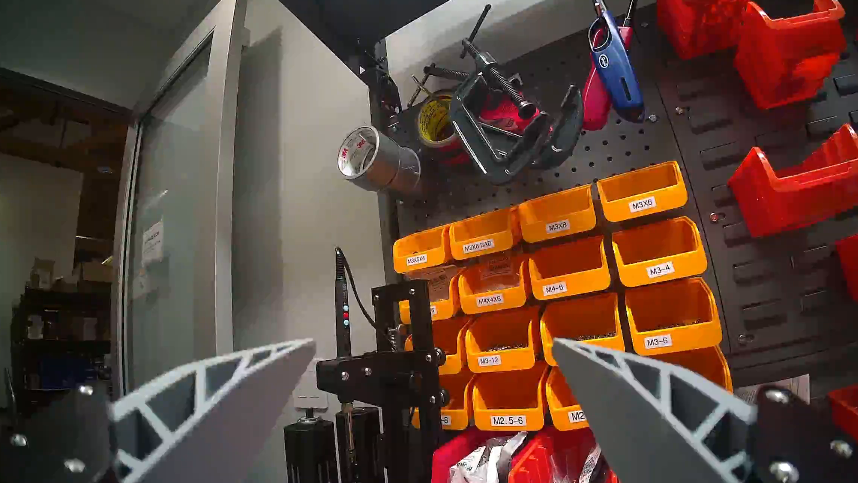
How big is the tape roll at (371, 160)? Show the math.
Actual size ~ 14.2 cm
Opposite edges: (342, 143), (420, 188)
Size in pixels = sqrt((420 - 342)**2 + (188 - 143)**2) = 90 px
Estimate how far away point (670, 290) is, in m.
0.415
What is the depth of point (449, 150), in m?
0.558
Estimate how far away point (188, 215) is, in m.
1.081
